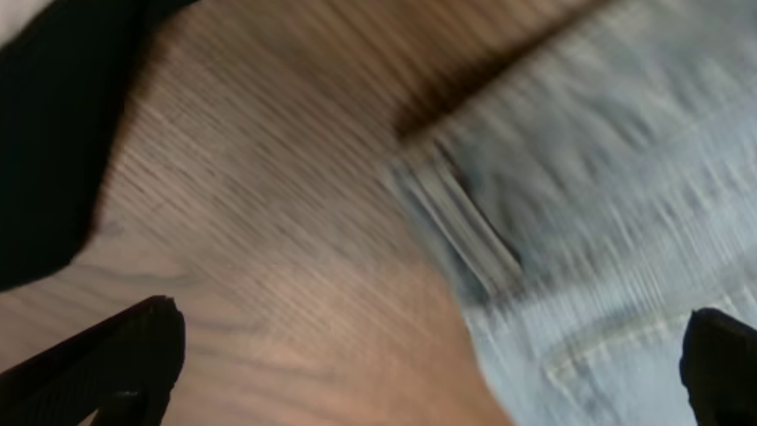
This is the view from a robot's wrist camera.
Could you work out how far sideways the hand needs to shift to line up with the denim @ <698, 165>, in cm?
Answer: Right 8.4 cm.
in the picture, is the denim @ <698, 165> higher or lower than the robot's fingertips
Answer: Higher.
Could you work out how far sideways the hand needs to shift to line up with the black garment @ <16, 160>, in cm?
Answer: Left 12.2 cm.
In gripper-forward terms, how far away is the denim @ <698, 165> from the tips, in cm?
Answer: Approx. 7.6 cm.
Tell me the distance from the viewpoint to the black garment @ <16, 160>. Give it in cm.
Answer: Approx. 15.2 cm.
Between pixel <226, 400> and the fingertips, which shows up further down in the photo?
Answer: Pixel <226, 400>.
